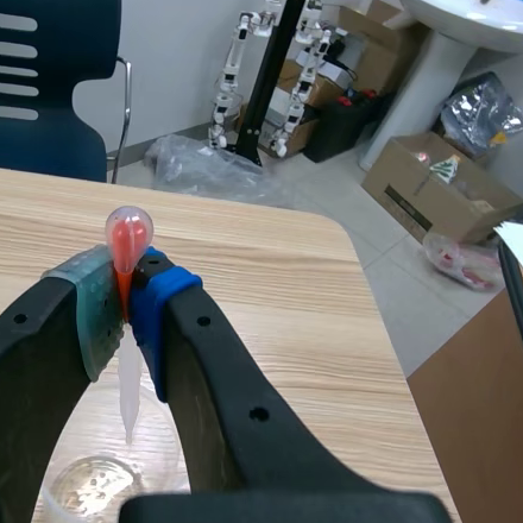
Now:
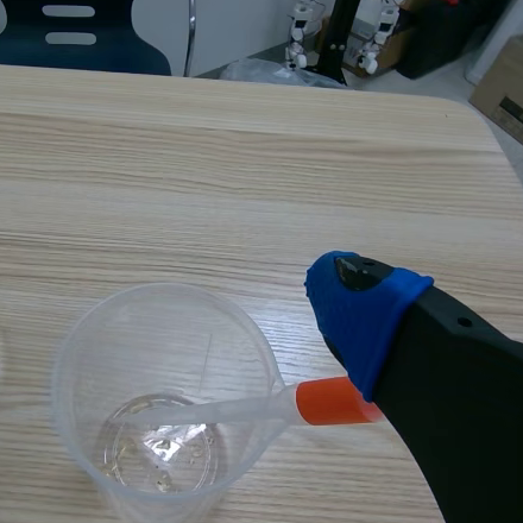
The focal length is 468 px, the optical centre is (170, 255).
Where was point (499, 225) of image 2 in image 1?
[353, 321]
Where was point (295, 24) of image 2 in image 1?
[217, 109]
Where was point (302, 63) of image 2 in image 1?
[222, 143]
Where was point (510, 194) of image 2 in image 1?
[362, 296]
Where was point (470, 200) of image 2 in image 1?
[333, 300]
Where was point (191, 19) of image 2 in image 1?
[127, 110]
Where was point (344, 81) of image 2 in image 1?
[259, 161]
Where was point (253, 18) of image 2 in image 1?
[181, 100]
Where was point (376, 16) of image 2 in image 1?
[285, 108]
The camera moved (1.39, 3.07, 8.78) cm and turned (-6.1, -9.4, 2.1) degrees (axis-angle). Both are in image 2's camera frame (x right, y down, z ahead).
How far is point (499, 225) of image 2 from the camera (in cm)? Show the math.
In image 1: (353, 321)
Lens distortion: too large to triangulate
Depth by eye ≈ 32.2 cm
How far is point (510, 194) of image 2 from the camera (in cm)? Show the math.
In image 1: (362, 296)
Lens distortion: too large to triangulate
Depth by eye ≈ 34.2 cm
